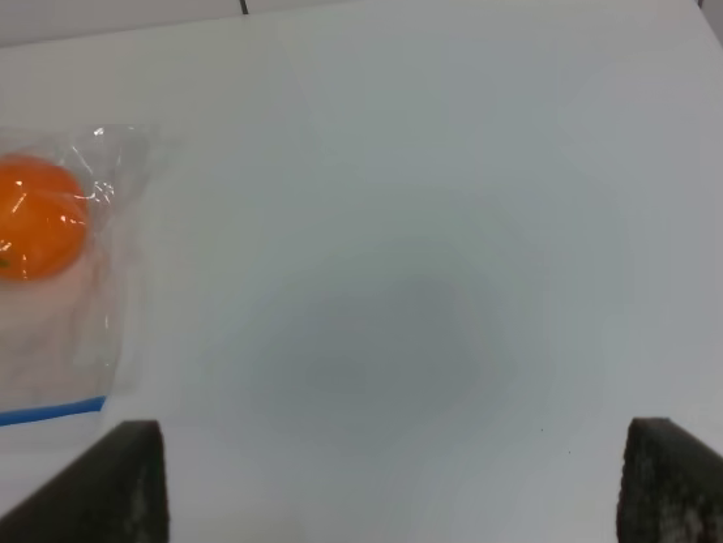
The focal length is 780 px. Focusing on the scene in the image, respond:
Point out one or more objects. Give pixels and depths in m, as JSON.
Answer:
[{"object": "orange", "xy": [18, 214], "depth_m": 0.461}]

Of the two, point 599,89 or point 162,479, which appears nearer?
point 162,479

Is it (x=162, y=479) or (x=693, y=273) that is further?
(x=693, y=273)

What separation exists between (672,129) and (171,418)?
36.3 centimetres

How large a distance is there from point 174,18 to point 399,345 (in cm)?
36.7

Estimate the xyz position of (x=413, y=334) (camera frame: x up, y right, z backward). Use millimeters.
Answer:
(-36, 29, -442)

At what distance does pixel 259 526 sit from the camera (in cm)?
38.4

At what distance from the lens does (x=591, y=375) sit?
413 mm

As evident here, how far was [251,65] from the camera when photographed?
615 millimetres

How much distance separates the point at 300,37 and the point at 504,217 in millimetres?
250

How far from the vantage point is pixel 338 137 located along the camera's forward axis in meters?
0.552

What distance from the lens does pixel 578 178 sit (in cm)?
50.2

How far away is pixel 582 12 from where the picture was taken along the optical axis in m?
0.606

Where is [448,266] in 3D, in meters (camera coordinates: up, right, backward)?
(0.003, 0.052, -0.470)

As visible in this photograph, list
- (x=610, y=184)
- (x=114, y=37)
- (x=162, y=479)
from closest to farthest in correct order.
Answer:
1. (x=162, y=479)
2. (x=610, y=184)
3. (x=114, y=37)

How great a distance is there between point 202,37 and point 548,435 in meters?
0.434

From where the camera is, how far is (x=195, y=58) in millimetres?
630

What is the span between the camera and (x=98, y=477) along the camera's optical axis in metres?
0.098
